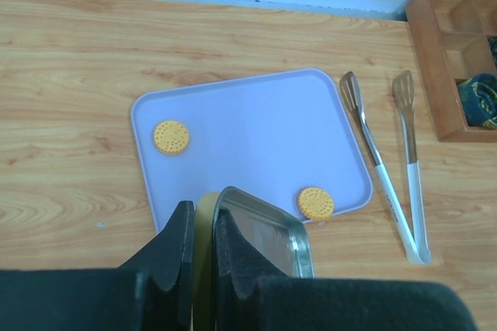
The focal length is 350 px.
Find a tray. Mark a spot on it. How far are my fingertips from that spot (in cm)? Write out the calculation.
Where the fingertips would meet: at (205, 214), depth ≈ 14.9 cm
Tray: at (272, 147), depth ≈ 48.9 cm
Ahead = object depth - fingertip depth = 48.9 - 14.9 = 34.0 cm
Right of the fingertips ≈ 9.3 cm
Down from the fingertips ≈ -5.2 cm
Total distance = sqrt(ahead^2 + right^2 + down^2) = sqrt(34.0^2 + 9.3^2 + (-5.2)^2) = 35.6 cm
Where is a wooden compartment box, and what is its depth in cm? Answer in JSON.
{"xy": [457, 18], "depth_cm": 60.8}
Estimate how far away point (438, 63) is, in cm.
54.4
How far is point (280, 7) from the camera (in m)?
0.576
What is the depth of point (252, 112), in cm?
49.9
